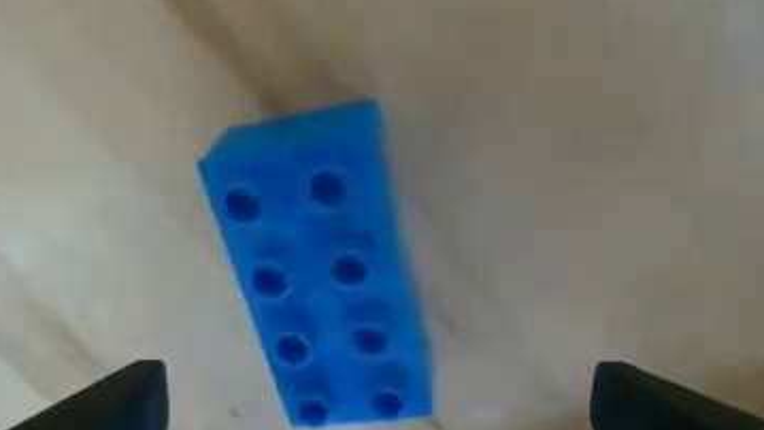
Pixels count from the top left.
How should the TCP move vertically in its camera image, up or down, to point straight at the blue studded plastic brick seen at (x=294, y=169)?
up

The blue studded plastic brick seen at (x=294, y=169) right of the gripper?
no

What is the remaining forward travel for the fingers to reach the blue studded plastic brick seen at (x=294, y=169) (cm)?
2.0cm

